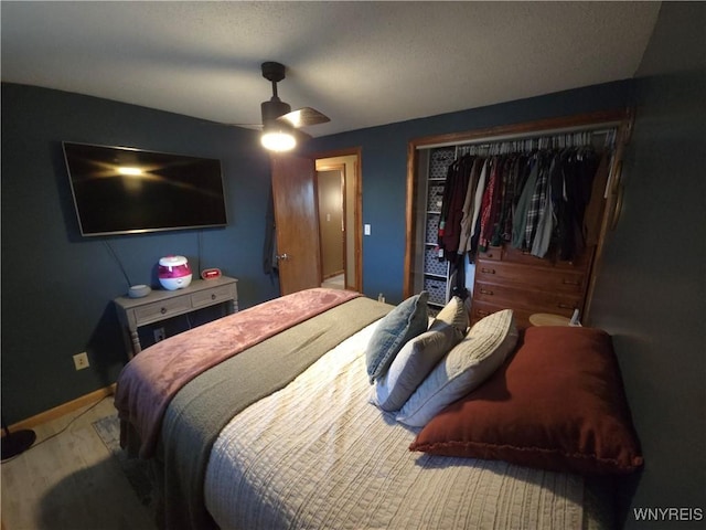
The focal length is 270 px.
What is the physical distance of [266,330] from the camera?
1573mm

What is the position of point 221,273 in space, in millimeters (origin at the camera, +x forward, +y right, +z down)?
(2738, -1318, 83)

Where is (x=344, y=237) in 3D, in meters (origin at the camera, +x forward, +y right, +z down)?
(4.54, -0.14, -0.45)

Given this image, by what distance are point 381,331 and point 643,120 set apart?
1.43m

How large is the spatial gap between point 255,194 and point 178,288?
1.27 meters

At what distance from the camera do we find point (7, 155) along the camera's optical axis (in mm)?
1653

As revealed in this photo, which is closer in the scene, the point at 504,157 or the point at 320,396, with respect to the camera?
the point at 320,396

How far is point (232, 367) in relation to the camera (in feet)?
4.06

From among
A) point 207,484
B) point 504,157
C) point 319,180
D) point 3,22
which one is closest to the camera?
point 207,484

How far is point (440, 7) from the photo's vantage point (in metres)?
1.10

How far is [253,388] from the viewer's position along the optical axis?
43.9 inches

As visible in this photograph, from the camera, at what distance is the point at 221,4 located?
3.52 feet

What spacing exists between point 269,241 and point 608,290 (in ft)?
9.47

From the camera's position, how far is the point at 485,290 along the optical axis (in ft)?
8.30

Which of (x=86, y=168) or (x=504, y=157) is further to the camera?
(x=504, y=157)

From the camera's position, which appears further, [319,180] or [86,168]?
[319,180]

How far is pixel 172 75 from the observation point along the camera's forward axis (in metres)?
1.65

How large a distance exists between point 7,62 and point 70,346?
174 cm

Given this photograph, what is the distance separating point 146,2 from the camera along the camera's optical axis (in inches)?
41.2

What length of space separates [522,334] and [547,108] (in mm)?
1769

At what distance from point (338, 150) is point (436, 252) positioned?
1579 millimetres

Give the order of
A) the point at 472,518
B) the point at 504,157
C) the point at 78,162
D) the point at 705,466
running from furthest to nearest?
the point at 504,157, the point at 78,162, the point at 472,518, the point at 705,466

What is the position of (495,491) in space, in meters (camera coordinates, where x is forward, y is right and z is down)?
(0.68, 0.36, 0.57)
